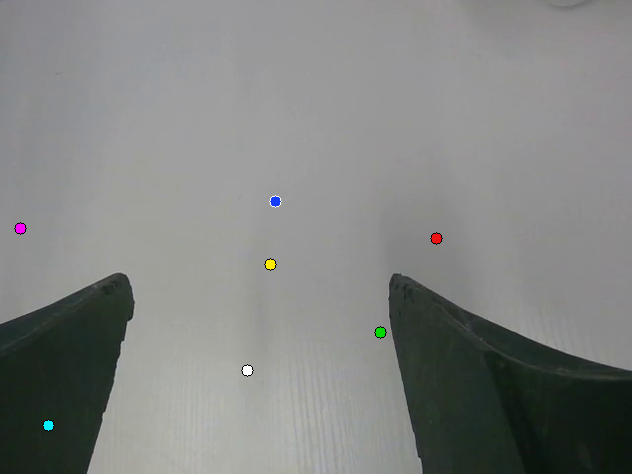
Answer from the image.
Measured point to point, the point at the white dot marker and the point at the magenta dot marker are 31 cm apart.
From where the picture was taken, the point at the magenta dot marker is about 42 cm away.
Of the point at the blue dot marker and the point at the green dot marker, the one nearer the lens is the point at the green dot marker.
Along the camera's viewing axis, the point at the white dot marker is 30 cm out.
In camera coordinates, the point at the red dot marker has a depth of 28 cm.
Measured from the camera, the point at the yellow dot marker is 31 cm away.
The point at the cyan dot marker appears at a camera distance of 9 cm.
